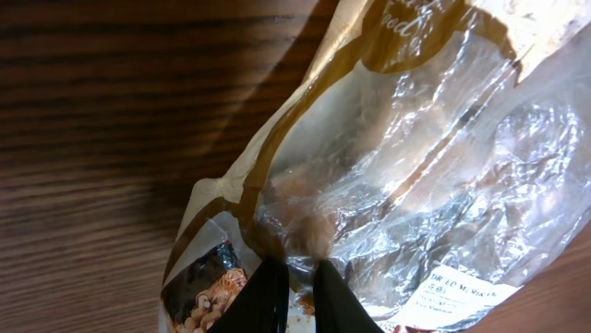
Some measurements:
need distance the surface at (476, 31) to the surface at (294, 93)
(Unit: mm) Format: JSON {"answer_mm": 49}
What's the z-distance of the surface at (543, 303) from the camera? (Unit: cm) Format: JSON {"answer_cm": 21.2}
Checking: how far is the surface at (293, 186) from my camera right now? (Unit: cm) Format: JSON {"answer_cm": 8.2}
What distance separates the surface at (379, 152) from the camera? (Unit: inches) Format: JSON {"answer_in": 3.3}
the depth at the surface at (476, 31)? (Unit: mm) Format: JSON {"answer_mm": 76}
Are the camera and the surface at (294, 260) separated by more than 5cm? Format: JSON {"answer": true}
